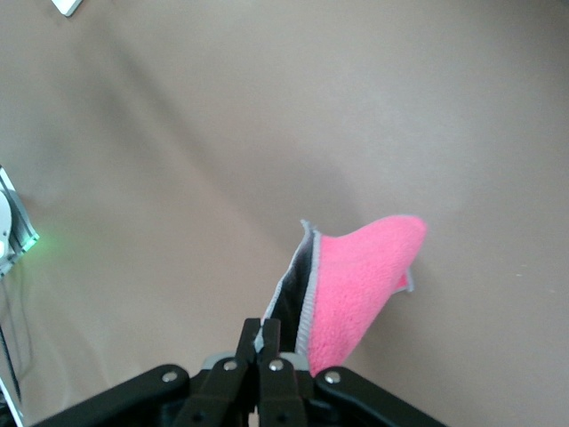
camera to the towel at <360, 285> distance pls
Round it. That's 25 cm.
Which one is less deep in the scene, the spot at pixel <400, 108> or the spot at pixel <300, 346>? Closer: the spot at pixel <300, 346>
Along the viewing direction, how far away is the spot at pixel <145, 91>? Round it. Roughly 63 cm.
